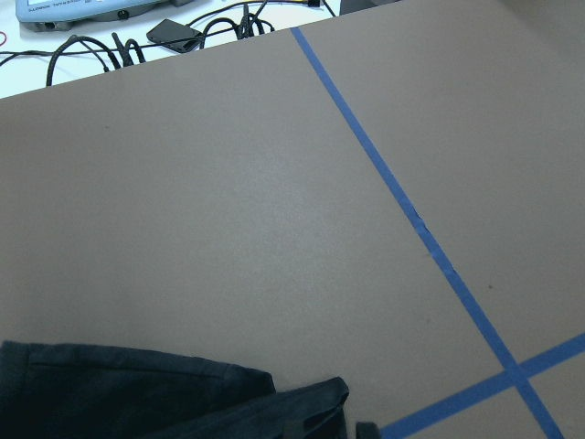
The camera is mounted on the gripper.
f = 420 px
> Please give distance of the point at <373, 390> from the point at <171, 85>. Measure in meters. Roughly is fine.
Around 0.33 meters.
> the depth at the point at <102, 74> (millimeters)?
Around 431 millimeters.
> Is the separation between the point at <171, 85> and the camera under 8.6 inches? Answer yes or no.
No.
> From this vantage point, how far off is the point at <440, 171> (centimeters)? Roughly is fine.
Around 36 centimeters.
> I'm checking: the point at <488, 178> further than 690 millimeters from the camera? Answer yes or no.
No.
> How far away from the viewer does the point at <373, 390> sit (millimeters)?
Around 267 millimeters.
